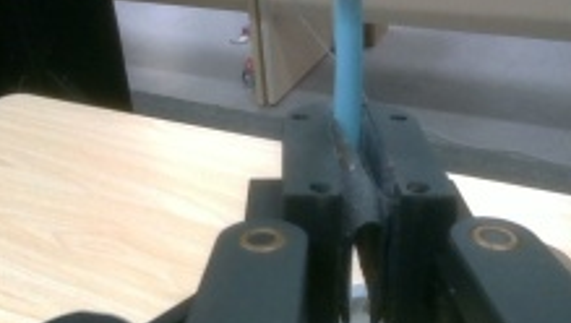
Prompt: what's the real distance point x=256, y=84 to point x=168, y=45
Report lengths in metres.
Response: 0.77m

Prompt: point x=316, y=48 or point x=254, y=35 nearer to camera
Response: Point x=254, y=35

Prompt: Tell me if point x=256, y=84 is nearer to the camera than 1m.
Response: No

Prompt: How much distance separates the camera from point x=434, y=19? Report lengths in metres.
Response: 1.50m

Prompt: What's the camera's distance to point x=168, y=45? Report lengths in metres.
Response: 2.42m

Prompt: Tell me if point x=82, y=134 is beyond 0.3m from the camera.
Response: Yes

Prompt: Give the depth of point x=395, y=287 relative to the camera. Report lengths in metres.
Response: 0.08m

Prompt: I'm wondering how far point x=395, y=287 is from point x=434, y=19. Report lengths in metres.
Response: 1.52m

